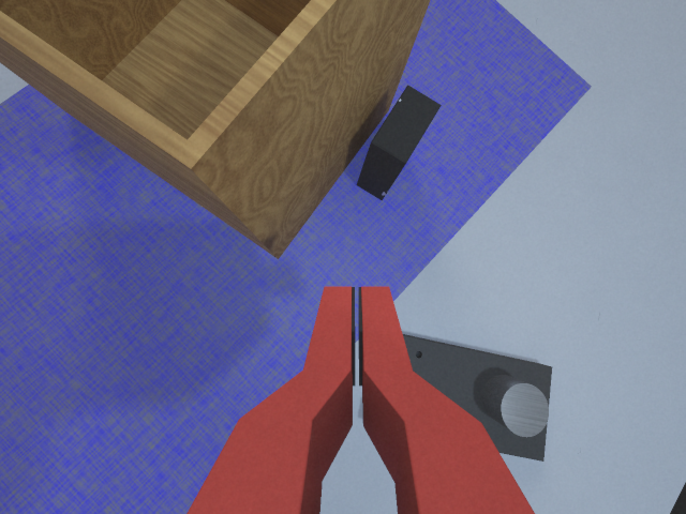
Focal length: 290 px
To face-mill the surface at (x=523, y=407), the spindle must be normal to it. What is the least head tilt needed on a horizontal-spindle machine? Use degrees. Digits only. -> 90
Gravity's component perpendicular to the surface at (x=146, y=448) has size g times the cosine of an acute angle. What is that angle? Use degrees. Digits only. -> 0
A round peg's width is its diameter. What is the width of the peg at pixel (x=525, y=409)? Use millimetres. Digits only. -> 30
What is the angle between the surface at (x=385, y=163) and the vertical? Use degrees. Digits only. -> 0
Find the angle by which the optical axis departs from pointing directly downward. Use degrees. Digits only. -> 10
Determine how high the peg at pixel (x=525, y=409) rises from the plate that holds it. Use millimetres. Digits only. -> 20
